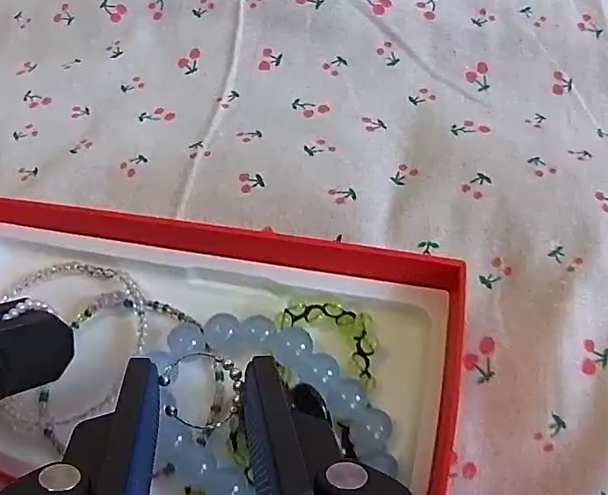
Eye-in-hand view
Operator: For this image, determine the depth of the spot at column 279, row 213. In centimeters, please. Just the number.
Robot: 22.4
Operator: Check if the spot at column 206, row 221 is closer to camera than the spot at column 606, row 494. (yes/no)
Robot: no
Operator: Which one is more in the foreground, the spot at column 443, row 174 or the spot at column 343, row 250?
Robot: spot at column 343, row 250
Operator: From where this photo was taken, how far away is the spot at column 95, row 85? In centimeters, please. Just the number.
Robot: 27.8
